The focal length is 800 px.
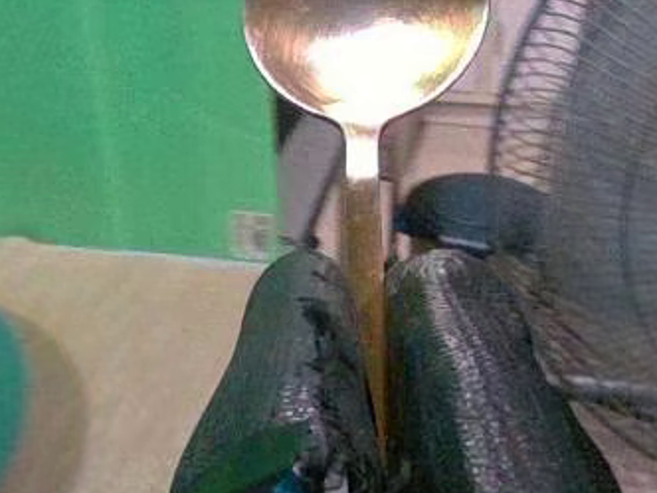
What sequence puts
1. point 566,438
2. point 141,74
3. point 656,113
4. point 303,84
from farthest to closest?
point 656,113
point 141,74
point 303,84
point 566,438

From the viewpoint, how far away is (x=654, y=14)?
43.0 cm

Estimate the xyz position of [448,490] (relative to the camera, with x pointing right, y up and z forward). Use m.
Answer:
(0.009, -0.019, 0.063)

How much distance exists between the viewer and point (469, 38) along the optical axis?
127 mm

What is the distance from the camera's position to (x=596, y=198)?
49.1 centimetres

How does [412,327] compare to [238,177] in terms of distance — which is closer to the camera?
[412,327]

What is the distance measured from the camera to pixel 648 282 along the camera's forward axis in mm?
505

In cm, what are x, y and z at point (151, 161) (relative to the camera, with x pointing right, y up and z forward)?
(-8.5, 4.1, 37.8)

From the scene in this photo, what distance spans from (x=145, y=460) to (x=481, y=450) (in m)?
0.241

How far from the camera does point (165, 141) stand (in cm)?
37.1

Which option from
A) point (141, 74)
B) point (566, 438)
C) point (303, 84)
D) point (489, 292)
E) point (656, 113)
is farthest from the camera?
point (656, 113)

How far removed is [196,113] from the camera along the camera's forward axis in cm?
36.1

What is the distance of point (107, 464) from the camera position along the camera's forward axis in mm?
281

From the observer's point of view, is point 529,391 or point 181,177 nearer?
point 529,391

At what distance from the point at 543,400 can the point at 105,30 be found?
0.322 m

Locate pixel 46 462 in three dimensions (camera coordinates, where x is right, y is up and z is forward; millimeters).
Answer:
(-100, -76, 280)

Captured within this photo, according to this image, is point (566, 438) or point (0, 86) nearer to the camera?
point (566, 438)

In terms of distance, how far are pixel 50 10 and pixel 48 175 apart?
83 millimetres

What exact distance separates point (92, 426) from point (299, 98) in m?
0.210

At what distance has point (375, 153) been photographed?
120 millimetres

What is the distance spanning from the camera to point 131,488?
0.272 meters

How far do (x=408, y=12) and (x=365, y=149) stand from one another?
2.5 centimetres

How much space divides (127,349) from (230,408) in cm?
28.1
